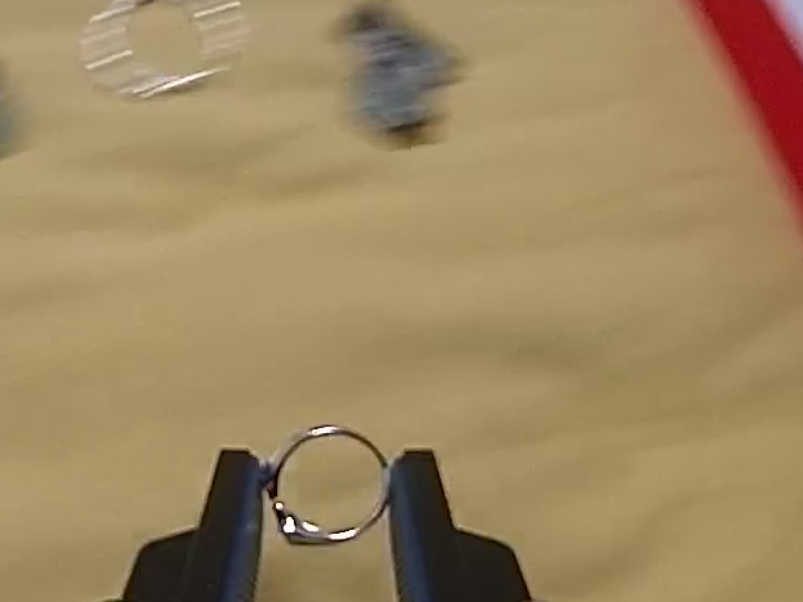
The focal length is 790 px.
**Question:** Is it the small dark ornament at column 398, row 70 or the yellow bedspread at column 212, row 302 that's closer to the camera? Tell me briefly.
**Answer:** The yellow bedspread, by the look of it.

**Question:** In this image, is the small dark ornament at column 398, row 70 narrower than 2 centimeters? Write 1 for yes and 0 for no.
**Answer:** 0

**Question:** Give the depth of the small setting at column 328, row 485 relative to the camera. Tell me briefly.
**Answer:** Estimated at 16.8 centimeters.

